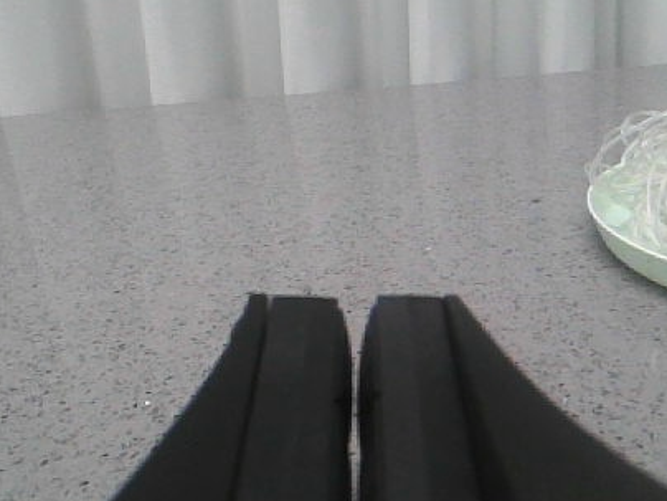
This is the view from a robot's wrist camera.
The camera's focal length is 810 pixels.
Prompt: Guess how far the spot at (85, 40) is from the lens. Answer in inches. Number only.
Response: 31.9

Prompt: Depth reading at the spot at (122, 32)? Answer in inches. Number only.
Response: 31.3

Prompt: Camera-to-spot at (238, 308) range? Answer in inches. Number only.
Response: 15.1

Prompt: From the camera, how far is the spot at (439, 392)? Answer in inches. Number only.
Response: 3.8

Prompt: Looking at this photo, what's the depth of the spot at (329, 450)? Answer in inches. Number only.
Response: 3.3

